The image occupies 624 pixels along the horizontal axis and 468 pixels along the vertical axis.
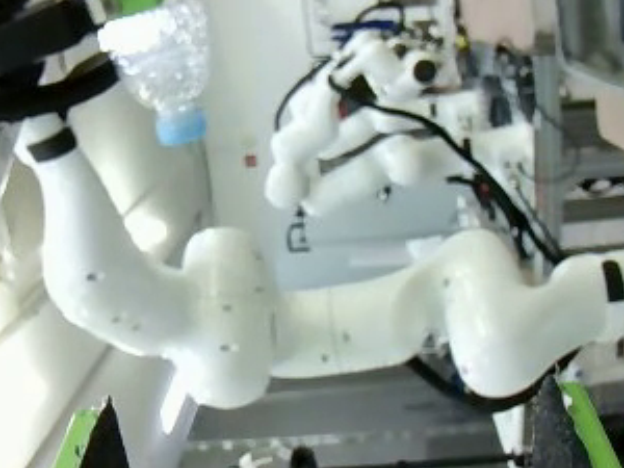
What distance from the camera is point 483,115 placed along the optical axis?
7.880 ft

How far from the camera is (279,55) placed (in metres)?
6.258

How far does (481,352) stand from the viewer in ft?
2.707

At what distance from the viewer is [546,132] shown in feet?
6.072

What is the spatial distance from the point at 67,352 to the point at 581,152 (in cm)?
243.3

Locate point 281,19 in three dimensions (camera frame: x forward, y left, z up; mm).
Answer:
(6211, 247, 1792)

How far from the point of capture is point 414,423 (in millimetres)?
4536

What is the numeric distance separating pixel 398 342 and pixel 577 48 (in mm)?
427

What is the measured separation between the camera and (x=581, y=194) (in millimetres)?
2257

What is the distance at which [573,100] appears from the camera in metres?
1.910

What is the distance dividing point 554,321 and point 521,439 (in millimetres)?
1379

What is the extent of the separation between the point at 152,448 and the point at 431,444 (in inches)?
64.04

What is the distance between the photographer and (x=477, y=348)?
0.830 metres

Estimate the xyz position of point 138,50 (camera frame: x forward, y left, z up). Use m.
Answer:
(0.438, 0.103, 0.109)

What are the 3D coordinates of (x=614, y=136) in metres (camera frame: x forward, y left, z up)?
(0.966, -0.407, 0.129)

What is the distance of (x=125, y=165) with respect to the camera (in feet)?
14.061
